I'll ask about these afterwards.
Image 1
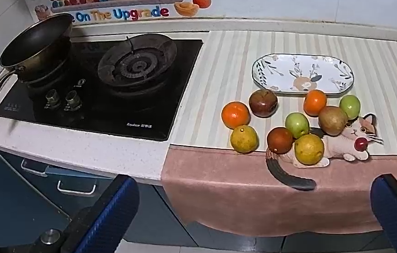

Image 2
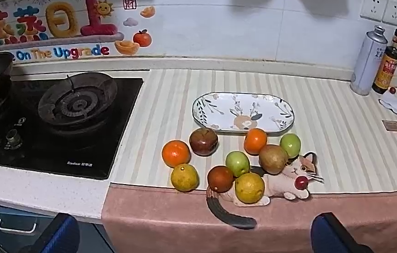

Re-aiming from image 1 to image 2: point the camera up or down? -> Up.
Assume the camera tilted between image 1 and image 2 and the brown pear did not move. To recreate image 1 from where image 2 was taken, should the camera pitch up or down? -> Down.
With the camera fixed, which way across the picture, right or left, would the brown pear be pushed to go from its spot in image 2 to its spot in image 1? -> Right.
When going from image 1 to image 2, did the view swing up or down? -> Up.
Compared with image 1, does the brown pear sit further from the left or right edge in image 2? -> Right.
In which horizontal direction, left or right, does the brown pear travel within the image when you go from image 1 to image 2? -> Left.
